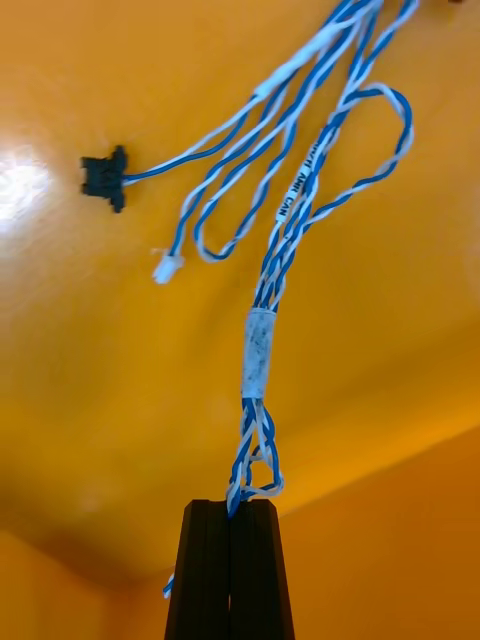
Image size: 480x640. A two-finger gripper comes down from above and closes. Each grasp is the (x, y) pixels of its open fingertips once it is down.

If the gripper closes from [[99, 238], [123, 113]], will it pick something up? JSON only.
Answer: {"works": false, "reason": "slips"}

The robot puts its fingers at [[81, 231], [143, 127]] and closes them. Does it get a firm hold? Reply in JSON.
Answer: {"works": false, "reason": "slips"}

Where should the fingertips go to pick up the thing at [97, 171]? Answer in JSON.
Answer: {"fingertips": [[46, 178], [173, 182]]}

